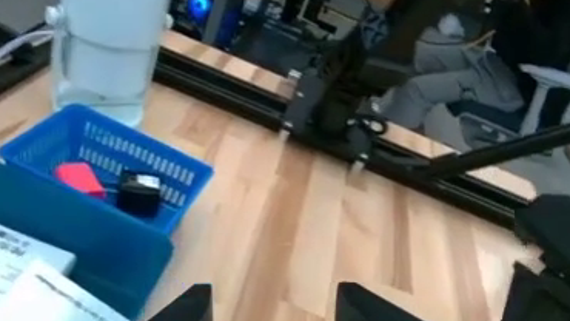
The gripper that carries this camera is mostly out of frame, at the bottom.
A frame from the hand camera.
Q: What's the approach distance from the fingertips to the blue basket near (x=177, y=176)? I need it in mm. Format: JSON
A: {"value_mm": 367}
